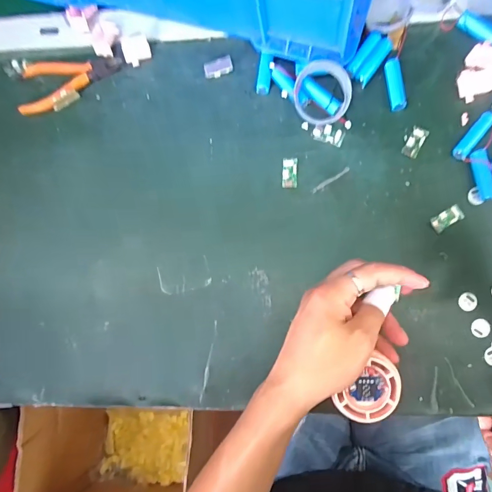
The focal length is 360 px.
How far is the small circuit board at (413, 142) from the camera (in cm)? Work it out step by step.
Edge pixels: (421, 127), (405, 156)
Actual size across the view ≈ 3.3 cm
Size in the image = √((421 - 405)² + (156 - 127)²) = 33 px
Distance from the camera = focal length · actual size / size in the image = 360 · 3.3 / 33 = 36.0 cm
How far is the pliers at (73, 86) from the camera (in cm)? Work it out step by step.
Edge pixels: (23, 78), (124, 57)
Actual size across the view ≈ 11.4 cm
Size in the image = √((124 - 23)² + (78 - 57)²) = 103 px
Distance from the camera = focal length · actual size / size in the image = 360 · 11.4 / 103 = 39.8 cm
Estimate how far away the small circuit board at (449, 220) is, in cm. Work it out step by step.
Edge pixels: (432, 228), (461, 209)
Actual size across the view ≈ 3.4 cm
Size in the image = √((461 - 432)² + (228 - 209)²) = 35 px
Distance from the camera = focal length · actual size / size in the image = 360 · 3.4 / 35 = 35.0 cm
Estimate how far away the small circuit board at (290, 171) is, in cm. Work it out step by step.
Edge pixels: (290, 158), (289, 188)
Actual size across the view ≈ 3.1 cm
Size in the image = √((290 - 289)² + (188 - 158)²) = 30 px
Distance from the camera = focal length · actual size / size in the image = 360 · 3.1 / 30 = 37.2 cm
